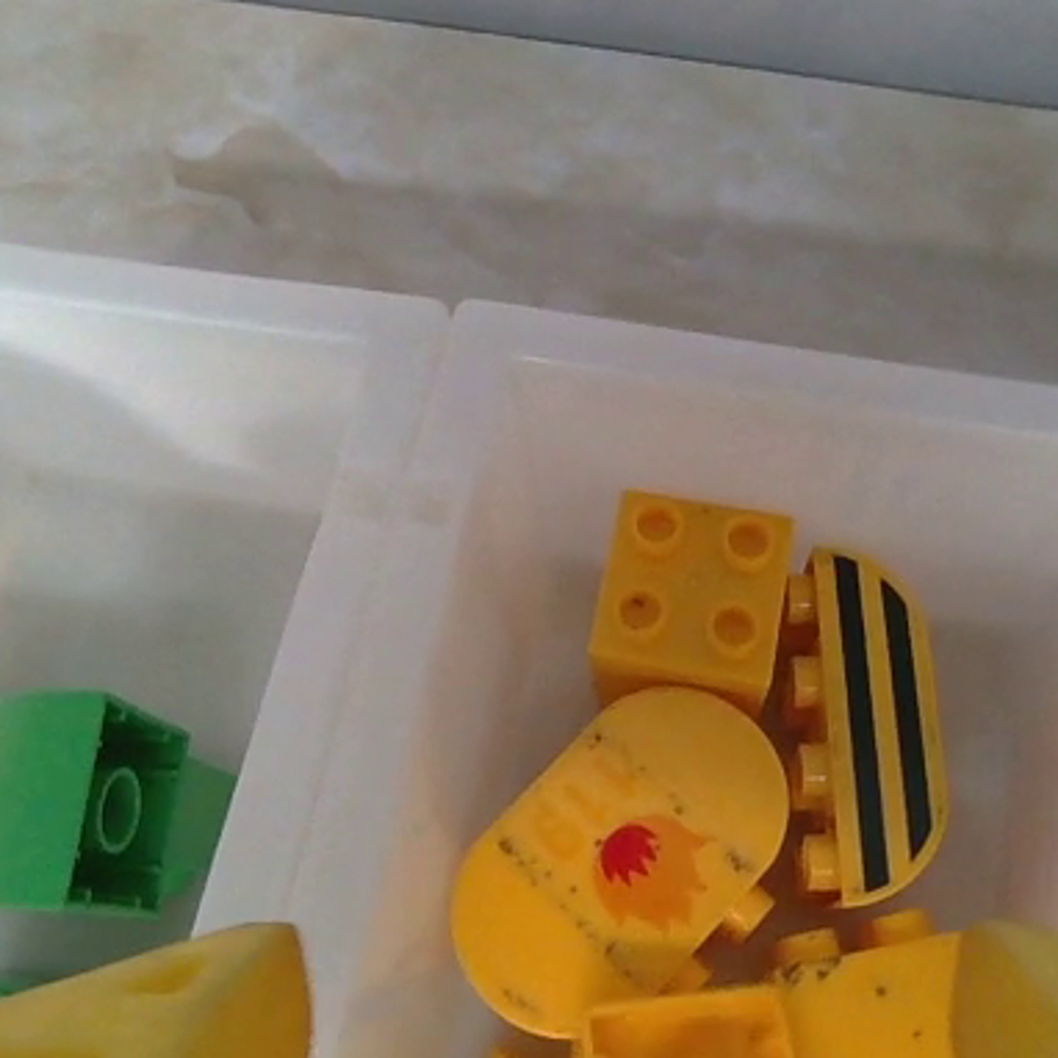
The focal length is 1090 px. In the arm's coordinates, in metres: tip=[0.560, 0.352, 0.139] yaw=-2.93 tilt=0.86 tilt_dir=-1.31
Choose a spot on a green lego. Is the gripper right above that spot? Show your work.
Green lego: pixel (62, 801)
Where the gripper would land: (655, 1003)
Gap right in the image ≈ -0.085 m
Gap up in the image ≈ 0.027 m
Image right, in the arm's axes = (cos(yaw), sin(yaw)) = (cos(-2.93), sin(-2.93)) = (-0.978, -0.210)
Image up, in the arm's axes = (-sin(yaw), cos(yaw)) = (0.210, -0.978)
Move = gap right * image right + gap up * image up = -0.085 * (-0.978, -0.210) + 0.027 * (0.210, -0.978) = (0.089, -0.009) m
Goal = tip + move = (0.560, 0.352) + (0.089, -0.009) = (0.649, 0.343) m
Length of the move = sqrt(0.089^2 + (-0.009)^2) = 0.089 m
Lined up (within 0.02 m)? 0.089 >= 0.02, so no
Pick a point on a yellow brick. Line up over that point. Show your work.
Yellow brick: pixel (691, 596)
Where the gripper would land: (655, 1003)
Gap right in the image ≈ 0.007 m
Gap up in the image ≈ 0.065 m
Image right, in the arm's axes = (cos(yaw), sin(yaw)) = (cos(-2.93), sin(-2.93)) = (-0.978, -0.210)
Image up, in the arm's axes = (-sin(yaw), cos(yaw)) = (0.210, -0.978)
Move = gap right * image right + gap up * image up = 0.007 * (-0.978, -0.210) + 0.065 * (0.210, -0.978) = (0.007, -0.065) m
Goal = tip + move = (0.560, 0.352) + (0.007, -0.065) = (0.567, 0.287) m
Length of the move = sqrt(0.007^2 + (-0.065)^2) = 0.065 m
Lined up before moving (within 0.02 m)? 0.065 >= 0.02, so no
